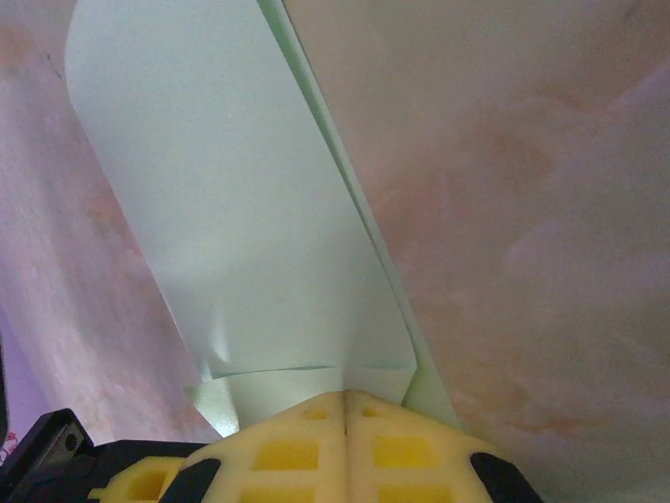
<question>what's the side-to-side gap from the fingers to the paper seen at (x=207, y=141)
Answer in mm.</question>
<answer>It comes to 33 millimeters left.</answer>
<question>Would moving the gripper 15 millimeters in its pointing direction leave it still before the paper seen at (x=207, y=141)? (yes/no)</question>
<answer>Yes</answer>
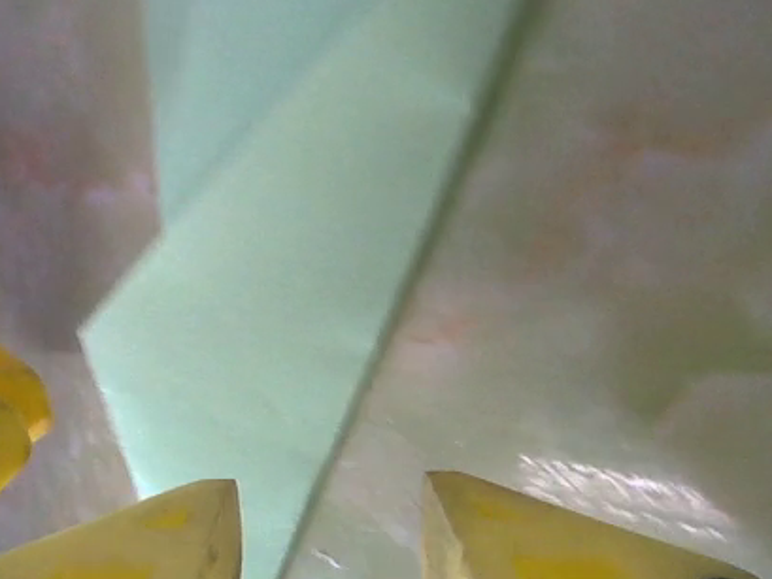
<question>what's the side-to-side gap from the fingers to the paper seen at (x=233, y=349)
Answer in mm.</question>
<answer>It comes to 20 millimeters left.</answer>
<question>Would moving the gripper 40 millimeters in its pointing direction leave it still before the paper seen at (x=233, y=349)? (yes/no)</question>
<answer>Yes</answer>
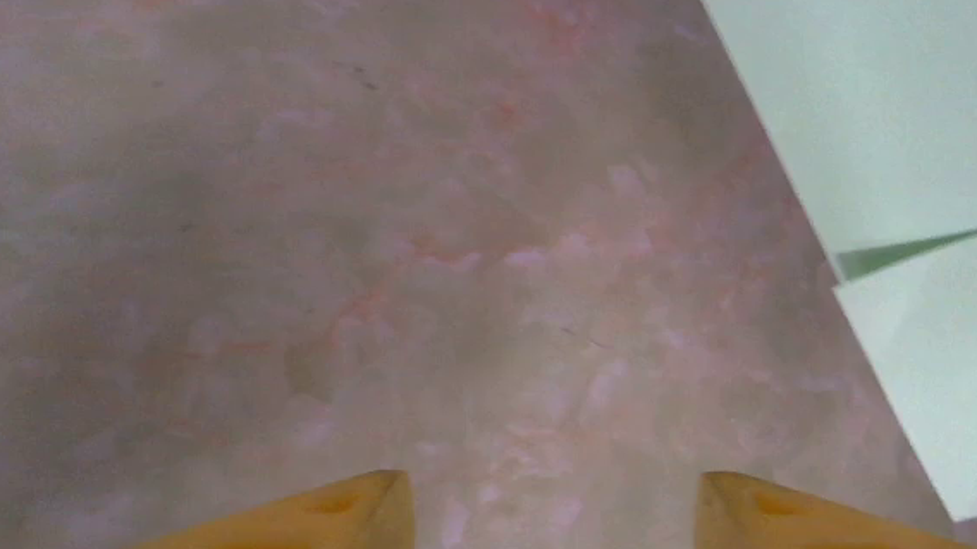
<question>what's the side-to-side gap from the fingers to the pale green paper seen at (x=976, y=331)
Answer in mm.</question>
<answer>It comes to 124 millimeters right.</answer>
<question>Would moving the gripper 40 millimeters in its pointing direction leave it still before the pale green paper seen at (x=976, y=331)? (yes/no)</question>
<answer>Yes</answer>
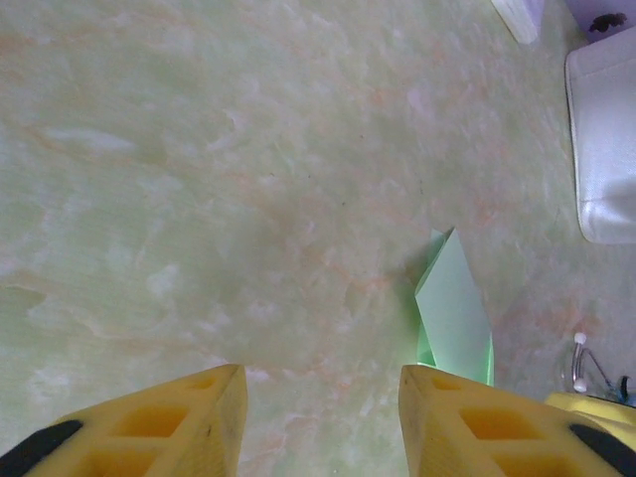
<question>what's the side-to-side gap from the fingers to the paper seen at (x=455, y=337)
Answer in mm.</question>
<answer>It comes to 95 millimeters right.</answer>
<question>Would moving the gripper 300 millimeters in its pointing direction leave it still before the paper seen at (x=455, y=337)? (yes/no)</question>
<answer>No</answer>
